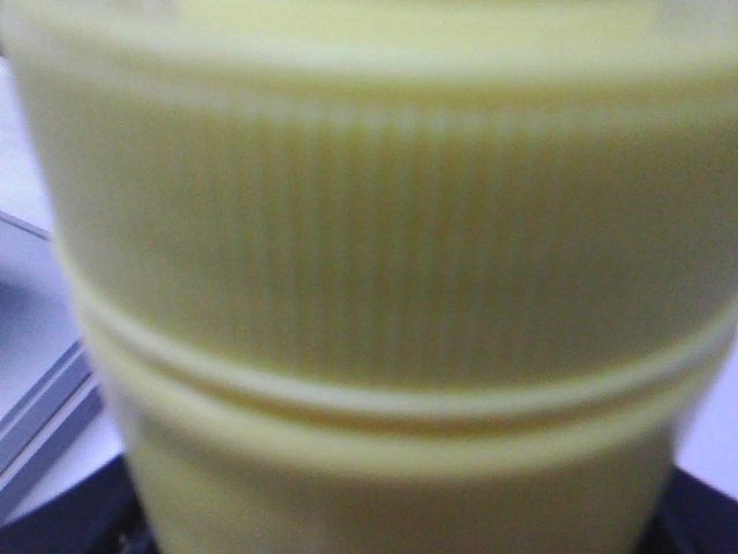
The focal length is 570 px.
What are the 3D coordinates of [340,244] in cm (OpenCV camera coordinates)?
(-0.5, -0.4, 12.2)

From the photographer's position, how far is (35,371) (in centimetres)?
22.6

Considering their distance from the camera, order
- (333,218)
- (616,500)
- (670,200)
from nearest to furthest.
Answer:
(616,500) < (333,218) < (670,200)

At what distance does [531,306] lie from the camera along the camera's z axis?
127 mm

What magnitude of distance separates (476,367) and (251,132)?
2.90 inches

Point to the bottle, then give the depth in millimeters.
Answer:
(381, 289), 122 millimeters

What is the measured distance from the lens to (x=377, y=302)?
0.402 ft

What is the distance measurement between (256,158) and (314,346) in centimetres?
4.4

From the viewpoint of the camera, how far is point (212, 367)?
0.444ft

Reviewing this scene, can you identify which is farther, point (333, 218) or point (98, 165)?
point (98, 165)

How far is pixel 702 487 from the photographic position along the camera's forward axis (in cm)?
8.6

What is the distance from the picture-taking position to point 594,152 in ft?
0.436

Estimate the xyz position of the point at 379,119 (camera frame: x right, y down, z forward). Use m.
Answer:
(0.003, -0.032, 0.128)

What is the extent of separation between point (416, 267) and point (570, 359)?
5.0cm

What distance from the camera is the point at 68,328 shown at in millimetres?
240

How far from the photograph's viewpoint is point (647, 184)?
5.55 inches

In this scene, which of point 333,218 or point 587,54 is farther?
point 587,54

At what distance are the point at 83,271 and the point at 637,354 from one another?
6.65 inches
